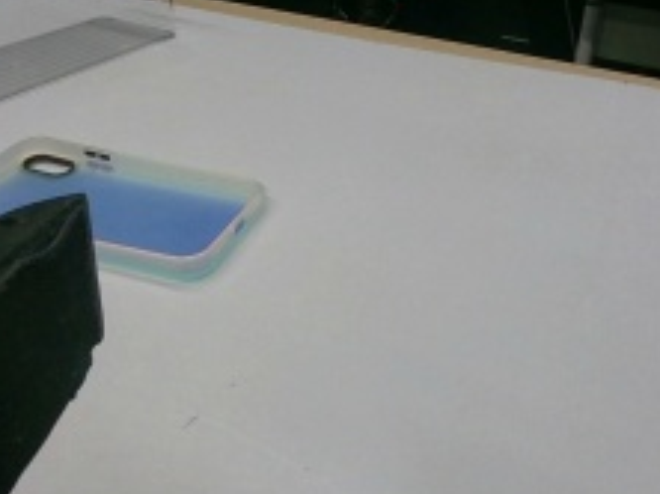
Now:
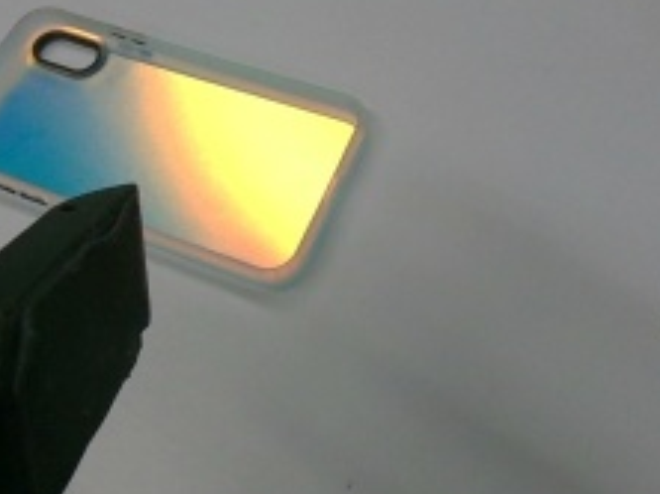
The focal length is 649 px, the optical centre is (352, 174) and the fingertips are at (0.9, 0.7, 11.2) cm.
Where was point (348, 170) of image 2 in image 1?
[249, 217]
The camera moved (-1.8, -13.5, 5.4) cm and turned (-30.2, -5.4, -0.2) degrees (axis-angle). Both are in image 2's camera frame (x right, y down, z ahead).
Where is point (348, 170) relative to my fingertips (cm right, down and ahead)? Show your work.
Same point in image 1: (249, 217)
Lens distortion: small
With the camera's turn undone = (249, 217) rotated by (30.2, 5.4, 0.2) degrees = (305, -147)
Shift in y = -147 - 170 = -317 px
Pixels from centre = -147 - 174 = -321 px
Depth = (focal length * move down - pixels from centre * move ahead) / shift = (649 * (-13.5) - (-321) * 5.4) / (-317) = (-8761.5 - (-1733.4)) / (-317) = -7028.1 / (-317) = 22.2 cm
Right of the camera = (x - centre x) * depth / focal length = (348 - 352) * 22.2 / 649 = -0.1 cm
Down from the camera = (y - centre y) * depth / focal length = (170 - 174) * 22.2 / 649 = -0.1 cm
Offset = (right, down, depth) - fingertips = (-0.1, -0.1, 22.2) - (0.9, 0.7, 11.2) = (-1.0, -0.8, 11.0) cm
Between the fingers? no
